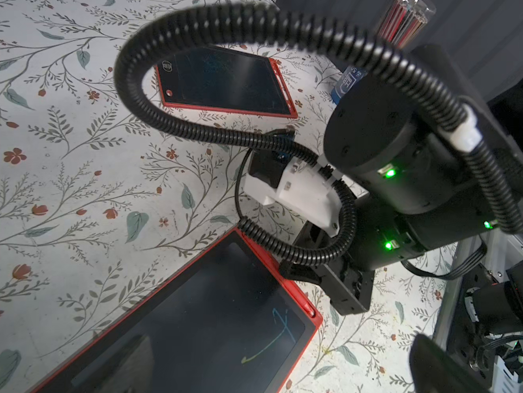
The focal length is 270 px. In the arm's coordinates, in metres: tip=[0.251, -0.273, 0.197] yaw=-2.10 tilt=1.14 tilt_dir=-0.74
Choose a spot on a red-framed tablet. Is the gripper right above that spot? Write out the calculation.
Red-framed tablet: at (214, 79)
Going straight down, the gripper lands at: (196, 378)
Offset right in the image: about -0.039 m (measured parallel to the ground, though from here the point appears right of the landing spot)
Offset up in the image: about 0.373 m
Image right, in the arm's axes = (cos(yaw), sin(yaw)) = (cos(-2.10), sin(-2.10)) = (-0.505, -0.863)
Image up, in the arm's axes = (-sin(yaw), cos(yaw)) = (0.863, -0.505)
Move = offset right * image right + offset up * image up = -0.039 * (-0.505, -0.863) + 0.373 * (0.863, -0.505) = (0.342, -0.155) m
New position = tip + move = (0.251, -0.273) + (0.342, -0.155) = (0.593, -0.428) m
Distance to move = sqrt(0.342^2 + (-0.155)^2) = 0.375 m
Lined up (within 0.02 m)? 0.375 >= 0.02, so no
